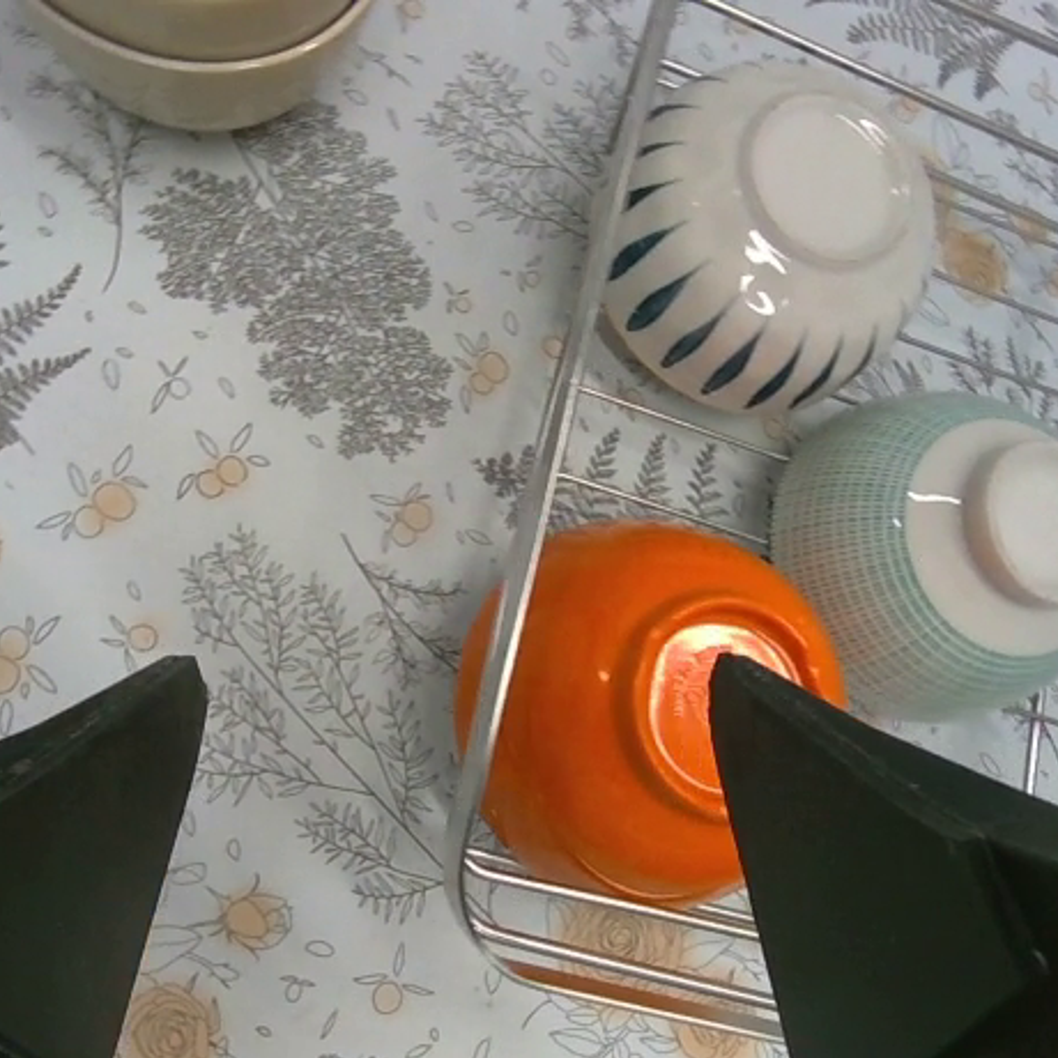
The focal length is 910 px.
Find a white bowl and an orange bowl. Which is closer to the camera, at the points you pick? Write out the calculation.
White bowl: pixel (771, 251), depth ≈ 25.5 cm
Orange bowl: pixel (603, 794), depth ≈ 22.1 cm
Comparison: 22.1 < 25.5
Closer to the camera: orange bowl
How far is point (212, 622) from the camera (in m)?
0.28
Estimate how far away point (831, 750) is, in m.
0.10
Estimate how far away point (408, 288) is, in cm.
31.0
